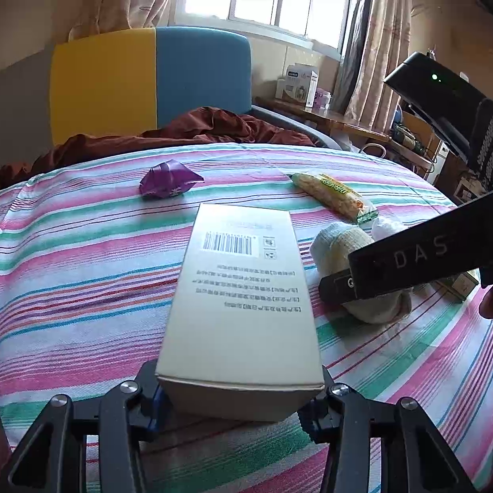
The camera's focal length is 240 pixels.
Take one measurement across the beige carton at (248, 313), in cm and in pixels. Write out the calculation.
True size: about 5.0 cm
Edge pixels: (171, 306), (314, 320)
Size in the image = sqrt((314 - 171)^2 + (320 - 306)^2) = 144 px
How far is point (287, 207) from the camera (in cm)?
23.7
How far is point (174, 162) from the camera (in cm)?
20.8
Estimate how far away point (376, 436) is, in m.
0.061
